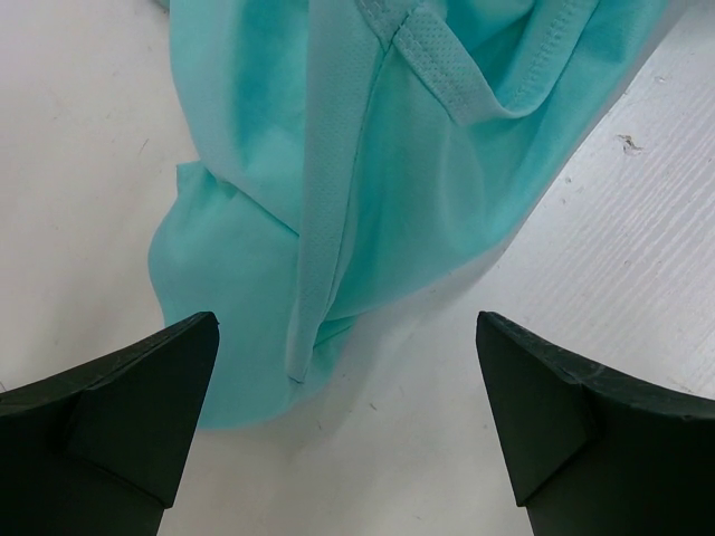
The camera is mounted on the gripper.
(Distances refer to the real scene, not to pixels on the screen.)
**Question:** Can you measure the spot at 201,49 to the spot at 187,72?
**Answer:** 15 millimeters

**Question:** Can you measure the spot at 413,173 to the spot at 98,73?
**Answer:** 287 millimeters

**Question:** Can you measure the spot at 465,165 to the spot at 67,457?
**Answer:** 144 millimeters

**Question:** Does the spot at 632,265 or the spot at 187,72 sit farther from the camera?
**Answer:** The spot at 187,72

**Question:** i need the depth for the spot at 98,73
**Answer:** 314 millimeters

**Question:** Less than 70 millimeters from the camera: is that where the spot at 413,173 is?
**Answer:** No

